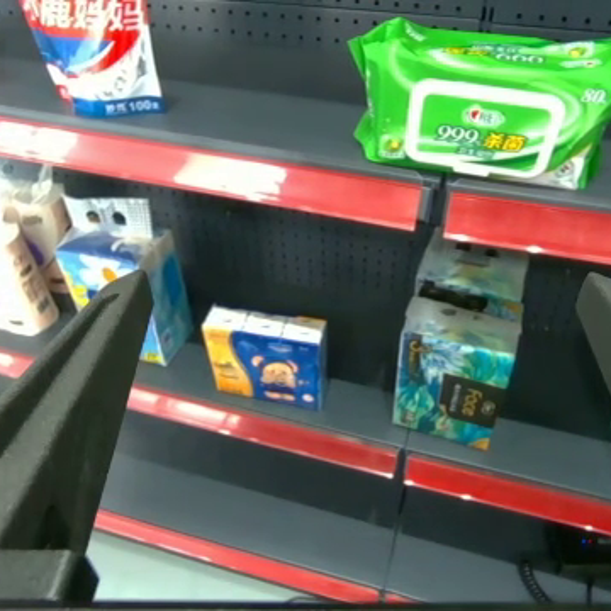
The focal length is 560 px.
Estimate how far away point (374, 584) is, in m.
0.93
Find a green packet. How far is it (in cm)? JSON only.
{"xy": [494, 104], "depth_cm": 42.1}
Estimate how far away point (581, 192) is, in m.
0.46
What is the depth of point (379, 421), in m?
0.76
